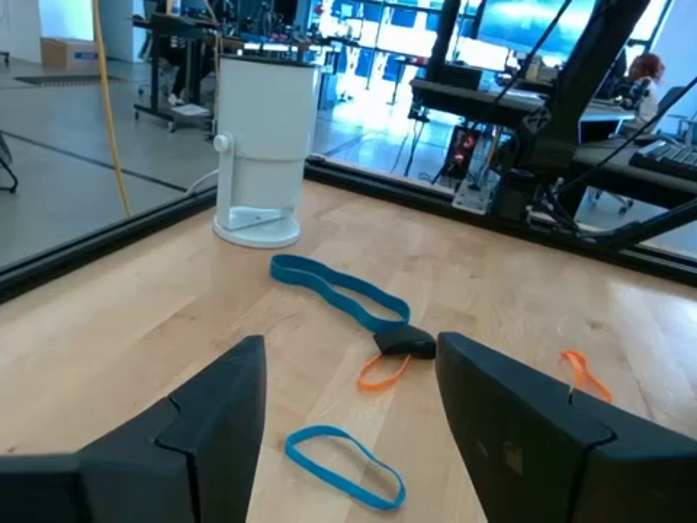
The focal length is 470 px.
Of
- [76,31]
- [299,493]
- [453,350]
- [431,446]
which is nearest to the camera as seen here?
[453,350]

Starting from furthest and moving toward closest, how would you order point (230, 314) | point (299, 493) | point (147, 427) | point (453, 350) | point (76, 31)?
point (76, 31) → point (230, 314) → point (299, 493) → point (453, 350) → point (147, 427)

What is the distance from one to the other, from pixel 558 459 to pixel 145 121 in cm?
440.1

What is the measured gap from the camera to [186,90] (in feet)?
13.424

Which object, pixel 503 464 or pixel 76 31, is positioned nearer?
pixel 503 464

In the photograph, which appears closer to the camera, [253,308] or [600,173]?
[253,308]

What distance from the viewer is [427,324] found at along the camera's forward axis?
1.474ft

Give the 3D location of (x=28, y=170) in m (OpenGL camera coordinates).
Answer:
(-1.949, 0.554, -2.685)

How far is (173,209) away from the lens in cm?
53.7

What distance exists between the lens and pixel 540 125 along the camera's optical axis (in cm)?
65.3

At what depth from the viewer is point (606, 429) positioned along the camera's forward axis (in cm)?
6.4

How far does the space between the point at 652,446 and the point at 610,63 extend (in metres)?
0.659

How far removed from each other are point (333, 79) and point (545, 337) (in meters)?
3.772

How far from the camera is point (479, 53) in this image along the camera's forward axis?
1.397 metres

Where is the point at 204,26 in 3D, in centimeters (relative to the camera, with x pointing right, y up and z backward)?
(-116.5, 188.8, -369.3)

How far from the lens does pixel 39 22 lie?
4.335 metres

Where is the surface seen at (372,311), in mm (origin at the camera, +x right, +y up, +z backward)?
(21, -47, -445)

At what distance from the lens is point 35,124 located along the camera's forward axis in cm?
348.9

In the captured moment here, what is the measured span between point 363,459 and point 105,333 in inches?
8.38

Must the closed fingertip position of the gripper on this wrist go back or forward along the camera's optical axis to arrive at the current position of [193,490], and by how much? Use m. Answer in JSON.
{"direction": "back", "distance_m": 0.053}

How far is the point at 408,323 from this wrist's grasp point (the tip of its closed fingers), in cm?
33.4

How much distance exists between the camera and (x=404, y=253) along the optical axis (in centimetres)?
59.0

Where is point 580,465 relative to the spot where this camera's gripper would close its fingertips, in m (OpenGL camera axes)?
(0.029, -0.005, 0.049)

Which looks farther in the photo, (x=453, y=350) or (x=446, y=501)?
(x=446, y=501)

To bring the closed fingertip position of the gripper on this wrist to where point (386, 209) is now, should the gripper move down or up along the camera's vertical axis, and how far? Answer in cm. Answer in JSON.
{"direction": "up", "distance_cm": 9.9}

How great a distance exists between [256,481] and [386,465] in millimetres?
80

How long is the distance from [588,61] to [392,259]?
0.340 m
